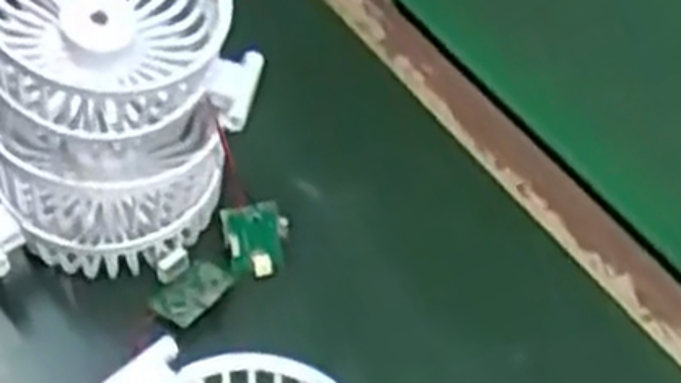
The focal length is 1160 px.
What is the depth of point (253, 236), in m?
0.443
